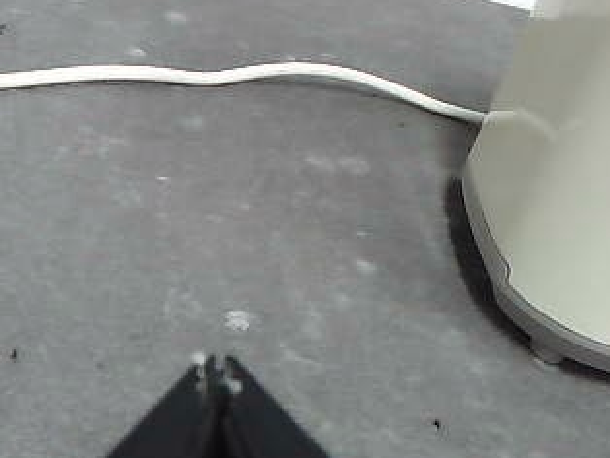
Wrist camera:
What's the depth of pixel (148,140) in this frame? About 43.4 centimeters
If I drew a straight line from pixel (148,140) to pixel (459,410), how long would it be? About 20.2 centimeters
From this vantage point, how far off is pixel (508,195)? About 37.6 centimeters
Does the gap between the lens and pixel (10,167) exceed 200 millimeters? Yes
